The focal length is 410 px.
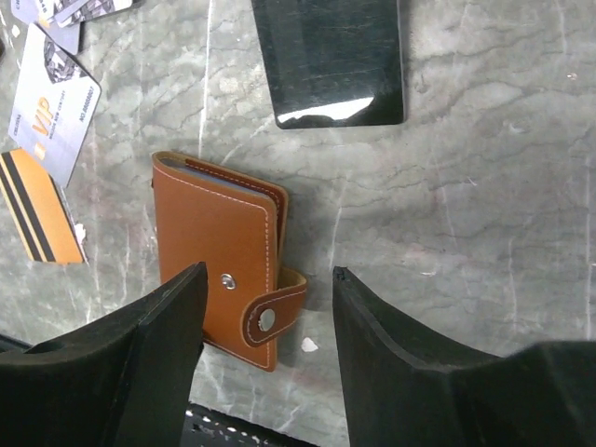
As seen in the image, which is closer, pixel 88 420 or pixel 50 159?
pixel 88 420

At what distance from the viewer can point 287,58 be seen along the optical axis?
0.506ft

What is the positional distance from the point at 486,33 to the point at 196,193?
12.4cm

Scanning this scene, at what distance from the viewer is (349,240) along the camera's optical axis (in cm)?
17.7

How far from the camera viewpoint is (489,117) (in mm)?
135

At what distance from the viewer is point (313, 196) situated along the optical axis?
6.96 inches

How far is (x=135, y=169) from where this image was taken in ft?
0.729

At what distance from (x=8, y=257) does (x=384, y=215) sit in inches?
13.16

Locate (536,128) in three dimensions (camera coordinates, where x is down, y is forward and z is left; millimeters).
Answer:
(-30, 130, -76)

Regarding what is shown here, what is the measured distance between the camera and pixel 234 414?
266 millimetres

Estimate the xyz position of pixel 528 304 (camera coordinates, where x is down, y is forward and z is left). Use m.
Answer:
(0.030, 0.152, -0.085)

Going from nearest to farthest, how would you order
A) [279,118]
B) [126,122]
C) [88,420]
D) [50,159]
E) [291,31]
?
[88,420], [291,31], [279,118], [126,122], [50,159]

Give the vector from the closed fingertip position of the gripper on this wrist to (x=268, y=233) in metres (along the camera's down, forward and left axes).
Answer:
(-0.014, 0.017, 0.001)

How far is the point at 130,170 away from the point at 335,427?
184 mm

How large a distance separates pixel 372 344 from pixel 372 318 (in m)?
0.011

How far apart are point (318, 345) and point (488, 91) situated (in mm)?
139

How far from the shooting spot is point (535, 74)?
0.125 m

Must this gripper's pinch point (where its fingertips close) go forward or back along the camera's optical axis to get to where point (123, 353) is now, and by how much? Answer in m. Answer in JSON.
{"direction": "back", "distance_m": 0.076}

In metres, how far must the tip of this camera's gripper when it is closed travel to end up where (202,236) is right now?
0.053

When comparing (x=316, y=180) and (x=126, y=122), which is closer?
(x=316, y=180)

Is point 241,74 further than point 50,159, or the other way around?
point 50,159

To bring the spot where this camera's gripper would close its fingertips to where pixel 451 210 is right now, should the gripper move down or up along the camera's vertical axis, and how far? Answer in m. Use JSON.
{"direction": "up", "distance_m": 0.023}

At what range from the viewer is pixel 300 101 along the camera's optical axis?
160mm

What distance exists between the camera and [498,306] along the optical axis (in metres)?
0.157

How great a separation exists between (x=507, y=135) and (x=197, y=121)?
13.0cm

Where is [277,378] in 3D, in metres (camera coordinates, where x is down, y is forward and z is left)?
(0.089, 0.232, 0.012)

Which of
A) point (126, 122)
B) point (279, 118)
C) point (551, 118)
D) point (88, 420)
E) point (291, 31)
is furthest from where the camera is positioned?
point (126, 122)
